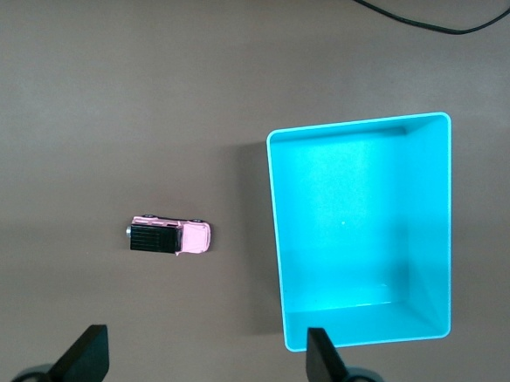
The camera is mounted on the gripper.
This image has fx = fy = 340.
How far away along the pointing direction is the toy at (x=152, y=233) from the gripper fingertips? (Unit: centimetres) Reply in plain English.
The axial distance from the jaws to the toy at (x=152, y=233) is 35.5 centimetres.

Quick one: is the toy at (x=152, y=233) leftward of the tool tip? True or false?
true

